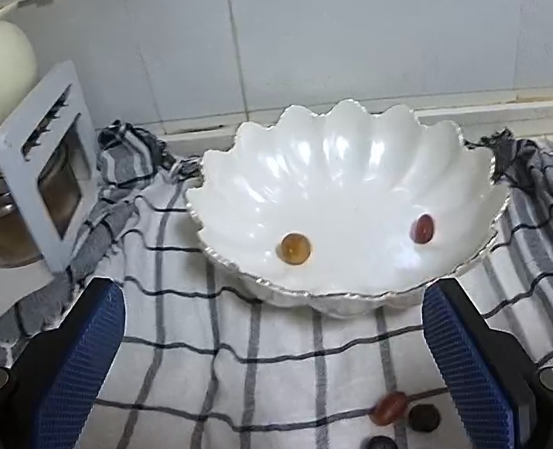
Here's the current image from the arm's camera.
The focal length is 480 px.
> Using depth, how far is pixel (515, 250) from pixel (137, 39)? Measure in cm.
45.0 cm.
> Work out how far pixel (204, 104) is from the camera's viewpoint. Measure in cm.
54.2 cm.
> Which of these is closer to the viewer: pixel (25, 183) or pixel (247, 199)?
Pixel (25, 183).
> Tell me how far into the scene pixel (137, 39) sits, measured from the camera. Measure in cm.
48.5 cm.
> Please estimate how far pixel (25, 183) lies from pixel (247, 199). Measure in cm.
21.5 cm.
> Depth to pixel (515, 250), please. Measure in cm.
39.9 cm.
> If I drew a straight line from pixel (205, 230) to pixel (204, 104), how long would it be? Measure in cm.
21.0 cm.
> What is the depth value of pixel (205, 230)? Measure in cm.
39.3 cm.
